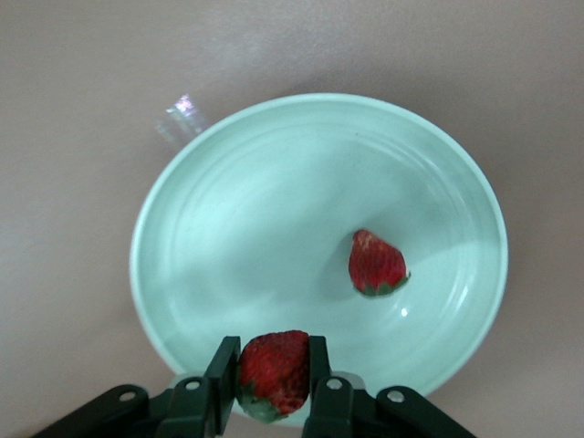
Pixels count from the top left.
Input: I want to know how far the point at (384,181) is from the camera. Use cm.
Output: 18.8 centimeters
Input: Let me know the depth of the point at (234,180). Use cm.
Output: 18.6 centimeters
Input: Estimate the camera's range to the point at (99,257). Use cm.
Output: 20.9 centimeters
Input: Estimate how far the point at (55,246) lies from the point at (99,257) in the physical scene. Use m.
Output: 0.026 meters
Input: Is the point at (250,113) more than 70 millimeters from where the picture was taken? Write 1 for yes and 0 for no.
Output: 1
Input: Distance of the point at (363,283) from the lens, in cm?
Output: 18.3 centimeters
